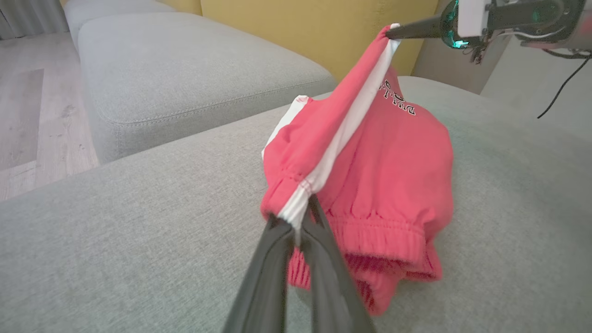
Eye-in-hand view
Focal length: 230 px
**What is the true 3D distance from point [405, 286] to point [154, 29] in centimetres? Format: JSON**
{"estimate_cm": 96.9}

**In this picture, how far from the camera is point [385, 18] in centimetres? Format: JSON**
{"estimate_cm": 55.5}

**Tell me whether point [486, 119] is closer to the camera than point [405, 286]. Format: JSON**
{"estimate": false}

